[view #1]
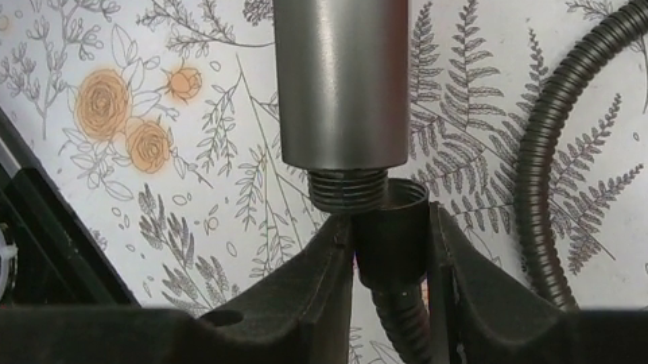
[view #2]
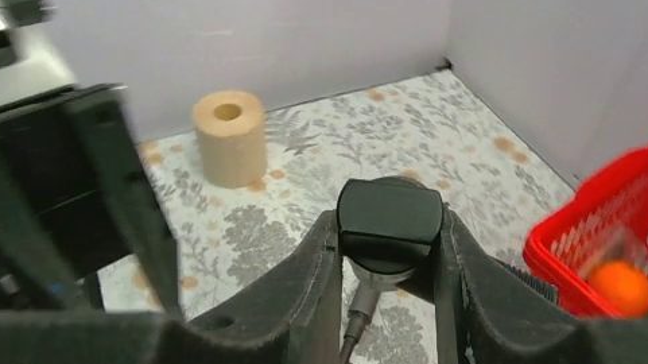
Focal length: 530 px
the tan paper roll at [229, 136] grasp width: 9 cm
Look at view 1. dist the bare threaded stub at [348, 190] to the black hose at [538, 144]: 10 cm
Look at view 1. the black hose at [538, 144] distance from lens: 20 cm
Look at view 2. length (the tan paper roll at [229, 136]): 15 cm
